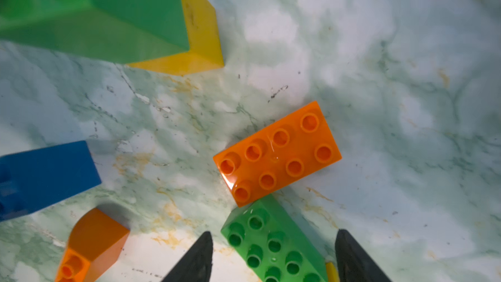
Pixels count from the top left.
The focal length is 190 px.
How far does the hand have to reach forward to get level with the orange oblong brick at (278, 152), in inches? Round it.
1

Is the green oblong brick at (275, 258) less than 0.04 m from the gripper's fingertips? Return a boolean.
True

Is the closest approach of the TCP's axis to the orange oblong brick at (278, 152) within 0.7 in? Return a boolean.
False

